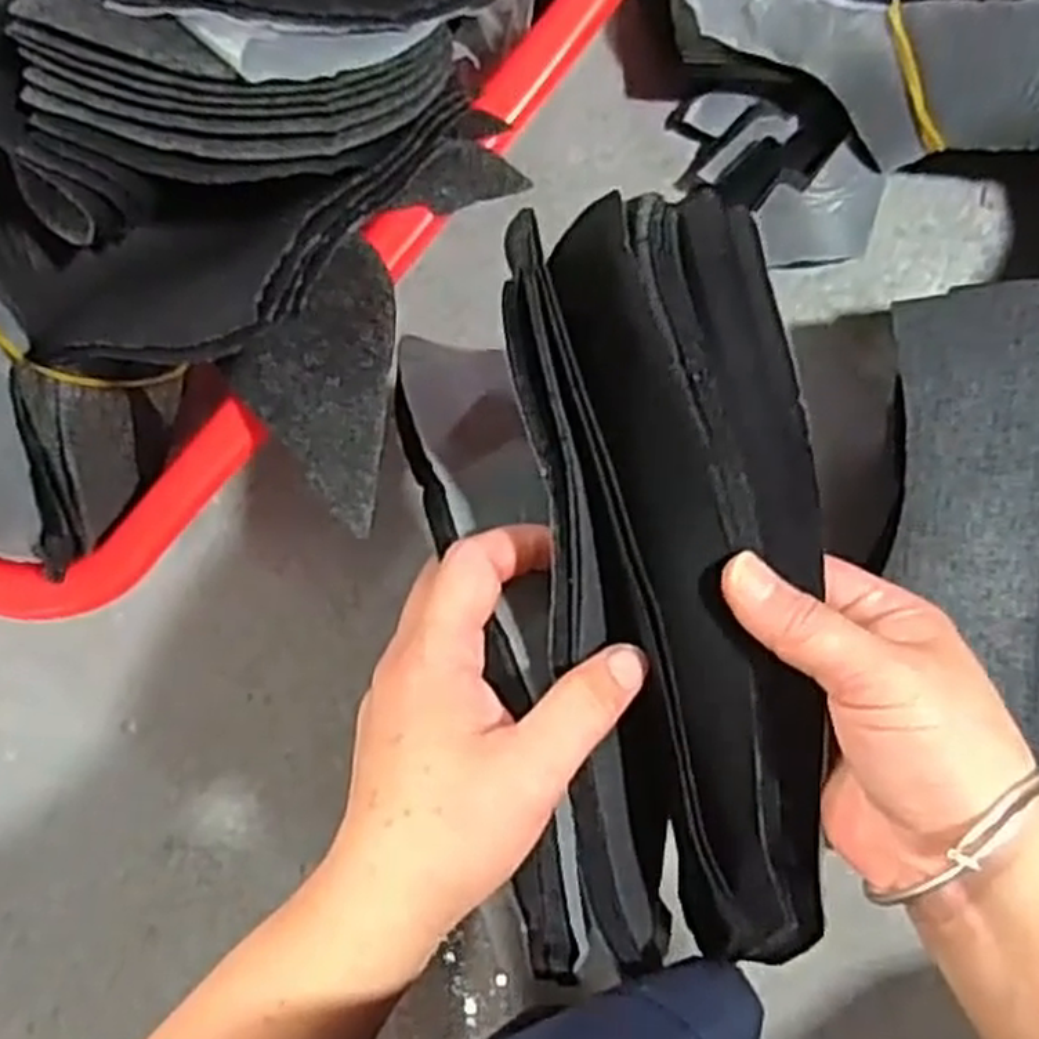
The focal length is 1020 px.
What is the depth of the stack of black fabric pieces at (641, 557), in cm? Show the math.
Opposite edges: (635, 196), (741, 959)
Real span ≈ 24.8 cm
Apparent span = √((741 − 635)² + (959 − 196)²) = 770 px
Depth = focal length × real span / apparent span = 1020 × 24.8 / 770 = 32.9 cm
